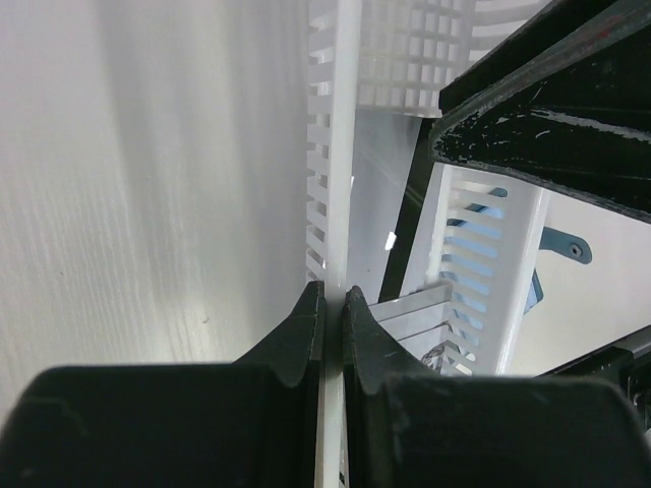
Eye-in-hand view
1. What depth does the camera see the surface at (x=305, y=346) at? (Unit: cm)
8.8 centimeters.
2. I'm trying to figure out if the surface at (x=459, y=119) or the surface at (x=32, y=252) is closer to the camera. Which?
The surface at (x=459, y=119).
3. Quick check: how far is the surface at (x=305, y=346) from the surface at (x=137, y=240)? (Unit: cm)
14.3 centimeters.
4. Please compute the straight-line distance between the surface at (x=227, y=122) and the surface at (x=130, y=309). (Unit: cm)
10.7 centimeters.
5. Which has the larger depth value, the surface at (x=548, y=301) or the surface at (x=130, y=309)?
The surface at (x=548, y=301).
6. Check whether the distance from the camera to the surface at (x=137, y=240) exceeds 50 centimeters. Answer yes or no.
No.
